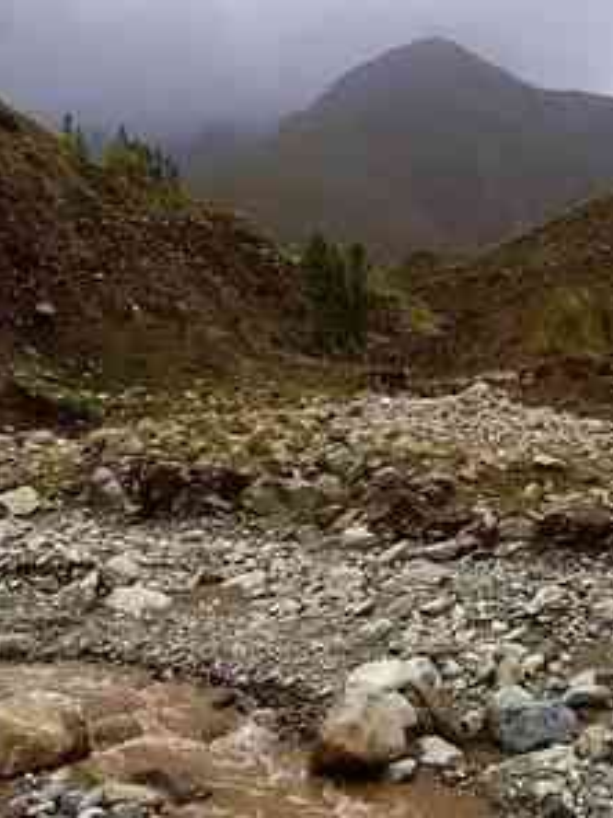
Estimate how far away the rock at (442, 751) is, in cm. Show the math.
Endpoints: (416, 750), (463, 754)
Physical span ≈ 36.9 cm
Span in pixels = √((463 − 416)² + (754 − 750)²) = 47 px
Focal length ≈ 1000 px
Distance = focal length × physical span ÷ span in pixels = 1000 × 36.9 ÷ 47 = 785.1 cm
